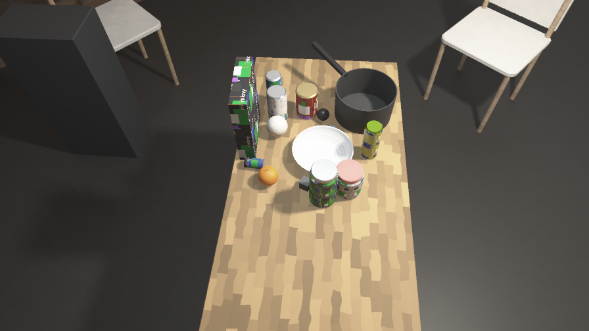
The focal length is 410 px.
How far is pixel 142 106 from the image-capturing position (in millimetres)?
2597

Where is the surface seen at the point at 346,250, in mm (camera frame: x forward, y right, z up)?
(1139, 144, -235)

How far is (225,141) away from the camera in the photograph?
95.25 inches

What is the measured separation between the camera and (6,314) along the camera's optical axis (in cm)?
185.8

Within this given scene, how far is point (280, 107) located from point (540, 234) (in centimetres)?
153.1

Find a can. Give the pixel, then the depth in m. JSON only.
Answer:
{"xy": [277, 101], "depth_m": 1.325}

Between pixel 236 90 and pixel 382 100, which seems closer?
pixel 236 90

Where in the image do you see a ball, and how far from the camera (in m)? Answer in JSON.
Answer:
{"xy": [323, 114], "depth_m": 1.385}

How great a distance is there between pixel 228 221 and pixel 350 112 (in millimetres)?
511

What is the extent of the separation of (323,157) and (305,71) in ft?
1.363

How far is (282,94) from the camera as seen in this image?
1.324m

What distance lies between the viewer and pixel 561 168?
2263 millimetres

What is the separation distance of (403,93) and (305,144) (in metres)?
1.488

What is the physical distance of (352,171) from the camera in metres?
1.173

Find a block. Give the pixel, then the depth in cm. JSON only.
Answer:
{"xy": [304, 183], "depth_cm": 123.4}

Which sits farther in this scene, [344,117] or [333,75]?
[333,75]

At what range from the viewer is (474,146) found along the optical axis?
7.749 feet

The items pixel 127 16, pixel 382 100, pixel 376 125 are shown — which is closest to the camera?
pixel 376 125

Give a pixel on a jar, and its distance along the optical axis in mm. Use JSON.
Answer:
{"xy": [323, 183], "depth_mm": 1111}

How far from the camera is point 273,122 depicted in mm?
1329

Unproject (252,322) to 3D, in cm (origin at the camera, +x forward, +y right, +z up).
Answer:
(103.2, -10.6, -39.2)
